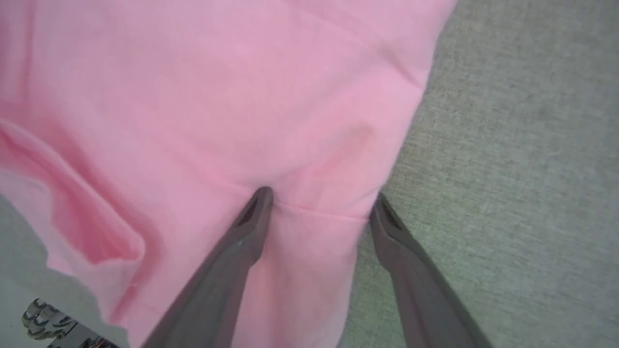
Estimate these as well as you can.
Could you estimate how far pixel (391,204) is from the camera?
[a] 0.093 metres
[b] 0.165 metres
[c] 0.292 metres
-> [a]
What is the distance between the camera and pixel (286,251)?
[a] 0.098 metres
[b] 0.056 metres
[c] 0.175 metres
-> [a]
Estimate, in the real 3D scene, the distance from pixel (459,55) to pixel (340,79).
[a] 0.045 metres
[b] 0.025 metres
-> [a]
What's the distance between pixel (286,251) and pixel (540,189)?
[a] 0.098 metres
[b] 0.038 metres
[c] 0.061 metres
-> [a]
